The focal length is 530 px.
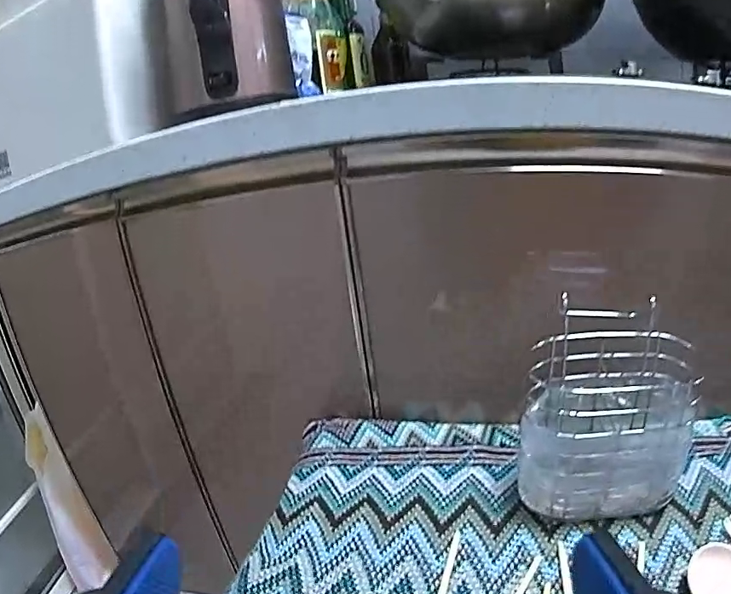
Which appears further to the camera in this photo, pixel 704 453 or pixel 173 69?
pixel 173 69

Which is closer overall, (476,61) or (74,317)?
(74,317)

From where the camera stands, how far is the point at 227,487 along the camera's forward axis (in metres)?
0.654

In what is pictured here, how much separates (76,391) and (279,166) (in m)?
0.443

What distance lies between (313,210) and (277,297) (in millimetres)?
102

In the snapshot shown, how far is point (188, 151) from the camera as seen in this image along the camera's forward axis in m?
0.489

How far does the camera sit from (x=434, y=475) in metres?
0.455

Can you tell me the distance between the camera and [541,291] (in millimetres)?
476

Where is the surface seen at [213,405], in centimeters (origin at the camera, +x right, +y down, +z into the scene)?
(-18.6, 12.7, 60.7)

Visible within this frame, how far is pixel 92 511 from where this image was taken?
75.1 centimetres

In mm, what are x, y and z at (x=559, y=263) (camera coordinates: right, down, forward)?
(178, -35, 462)

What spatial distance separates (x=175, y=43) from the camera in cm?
50.6

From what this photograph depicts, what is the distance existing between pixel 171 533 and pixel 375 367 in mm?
463

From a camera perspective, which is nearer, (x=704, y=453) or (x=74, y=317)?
(x=704, y=453)

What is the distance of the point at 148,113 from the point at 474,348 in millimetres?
447

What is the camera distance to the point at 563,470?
35.8cm

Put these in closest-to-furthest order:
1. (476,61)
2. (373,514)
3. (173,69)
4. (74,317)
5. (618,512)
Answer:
(618,512) → (373,514) → (173,69) → (74,317) → (476,61)

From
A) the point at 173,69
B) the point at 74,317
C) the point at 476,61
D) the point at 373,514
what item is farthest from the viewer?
the point at 476,61

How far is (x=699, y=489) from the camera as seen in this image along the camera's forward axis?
376mm

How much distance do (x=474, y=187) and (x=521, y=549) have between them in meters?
0.308

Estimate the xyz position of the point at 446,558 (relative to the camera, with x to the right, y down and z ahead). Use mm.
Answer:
(62, 197, 358)

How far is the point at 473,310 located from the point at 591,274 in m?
0.120

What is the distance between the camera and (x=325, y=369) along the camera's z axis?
1.822ft
